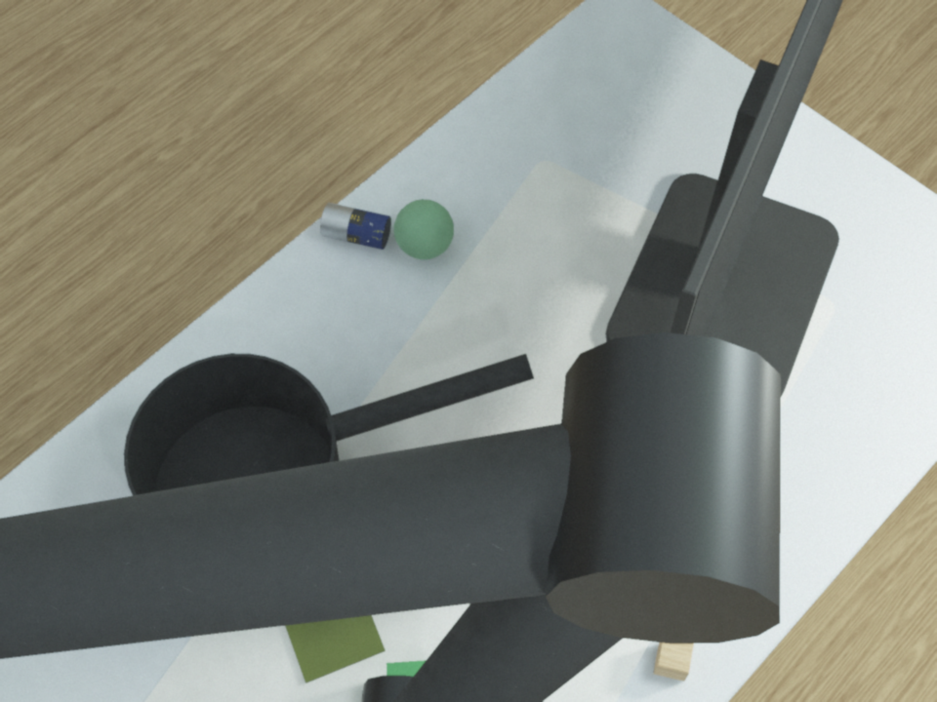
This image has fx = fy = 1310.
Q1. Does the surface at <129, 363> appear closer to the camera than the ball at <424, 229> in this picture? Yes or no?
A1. no

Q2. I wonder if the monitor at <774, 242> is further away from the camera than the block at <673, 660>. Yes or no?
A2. yes

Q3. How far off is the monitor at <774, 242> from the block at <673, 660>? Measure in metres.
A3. around 0.42 meters

